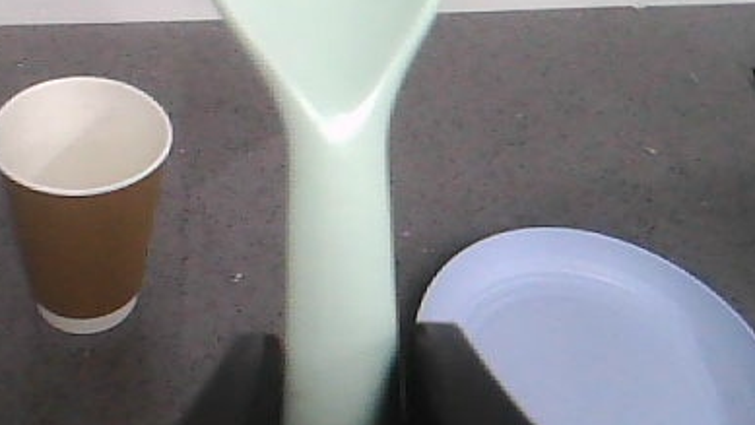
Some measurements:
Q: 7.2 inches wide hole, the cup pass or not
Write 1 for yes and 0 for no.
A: 1
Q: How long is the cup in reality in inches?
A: 5.7 inches.
